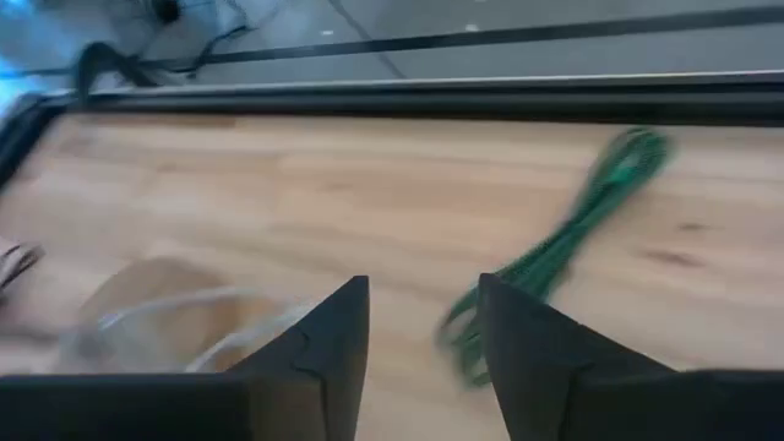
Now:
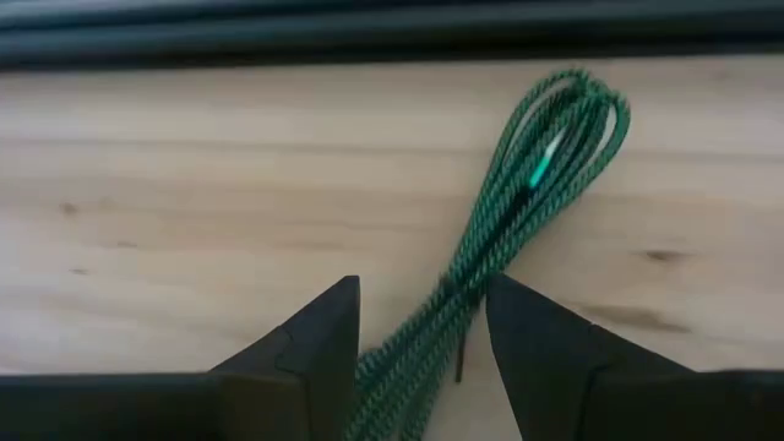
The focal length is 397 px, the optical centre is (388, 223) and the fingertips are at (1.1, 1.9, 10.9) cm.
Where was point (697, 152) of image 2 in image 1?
[721, 175]
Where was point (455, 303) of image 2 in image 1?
[563, 241]
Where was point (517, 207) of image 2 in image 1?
[602, 192]
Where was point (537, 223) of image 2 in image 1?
[614, 203]
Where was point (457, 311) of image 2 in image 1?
[564, 245]
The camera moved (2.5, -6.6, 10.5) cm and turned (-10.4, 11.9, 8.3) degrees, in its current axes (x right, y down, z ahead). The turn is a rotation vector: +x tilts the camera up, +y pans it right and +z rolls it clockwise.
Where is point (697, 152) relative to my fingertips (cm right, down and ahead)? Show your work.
Match in image 1: (721, 175)
Lens distortion: small
Corrected for the turn = (721, 175) rotated by (10.4, -11.9, -8.3) degrees = (597, 73)
Disparity in x = 597 - 697 = -100 px
Pixels from centre = 597 - 388 = 209 px
Depth = (focal length * move right - pixels from centre * move ahead) / disparity = (397 * 2.5 - 209 * 10.5) / (-100) = (992.5 - 2194.5) / (-100) = -1202 / (-100) = 12.0 cm
Right of the camera ~ 9.5 cm
Down from the camera ~ -2.2 cm
Offset = (right, down, depth) - fingertips = (9.5, -2.2, 12.0) - (1.1, 1.9, 10.9) = (8.4, -4.1, 1.1) cm
Between the fingers? no
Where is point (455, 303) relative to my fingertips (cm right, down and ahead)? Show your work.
Match in image 1: (563, 241)
Lens distortion: small
Corrected for the turn = (563, 241) rotated by (10.4, -11.9, -8.3) degrees = (469, 151)
Disparity in y = 151 - 303 = -152 px
Pixels from centre = 151 - 223 = -72 px
Depth = (focal length * move down - pixels from centre * move ahead) / disparity = (397 * (-6.6) - (-72) * 10.5) / (-152) = (-2620.2 - (-756)) / (-152) = -1864.2 / (-152) = 12.3 cm
Right of the camera = (x - centre x) * depth / focal length = (455 - 388) * 12.3 / 397 = 2.1 cm
Down from the camera = (y - centre y) * depth / focal length = (303 - 223) * 12.3 / 397 = 2.5 cm
Offset = (right, down, depth) - fingertips = (2.1, 2.5, 12.3) - (1.1, 1.9, 10.9) = (1.0, 0.6, 1.4) cm
Between the fingers? maybe
